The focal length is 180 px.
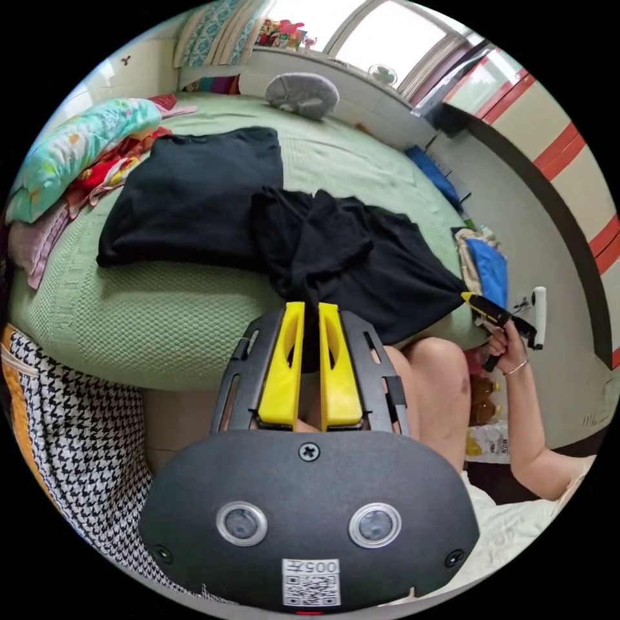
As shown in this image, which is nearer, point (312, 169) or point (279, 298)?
point (279, 298)

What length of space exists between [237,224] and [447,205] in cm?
143.1

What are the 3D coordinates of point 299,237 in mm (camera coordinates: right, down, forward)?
(-21, -125, 277)

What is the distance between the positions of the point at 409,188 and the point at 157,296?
3.362ft

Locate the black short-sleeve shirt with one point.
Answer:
(361, 258)

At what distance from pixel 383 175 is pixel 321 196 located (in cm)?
51.7

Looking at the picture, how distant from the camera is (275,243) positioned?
251 millimetres

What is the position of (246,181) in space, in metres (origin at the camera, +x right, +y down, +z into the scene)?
(-0.113, -0.229, 0.248)

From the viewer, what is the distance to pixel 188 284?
0.222 m

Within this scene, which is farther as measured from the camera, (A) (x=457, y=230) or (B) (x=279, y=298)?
(A) (x=457, y=230)

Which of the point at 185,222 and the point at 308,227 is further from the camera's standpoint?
the point at 308,227

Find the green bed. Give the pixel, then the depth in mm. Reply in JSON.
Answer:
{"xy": [181, 316], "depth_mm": 208}

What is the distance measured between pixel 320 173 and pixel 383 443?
57.4cm

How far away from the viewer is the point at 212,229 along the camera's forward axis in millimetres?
210

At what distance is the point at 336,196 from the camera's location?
1.328 ft

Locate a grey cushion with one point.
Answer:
[302,93]

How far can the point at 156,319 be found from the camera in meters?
0.193

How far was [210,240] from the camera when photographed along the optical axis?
20.8 centimetres

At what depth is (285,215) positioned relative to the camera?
0.261m

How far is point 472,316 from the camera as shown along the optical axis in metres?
0.500
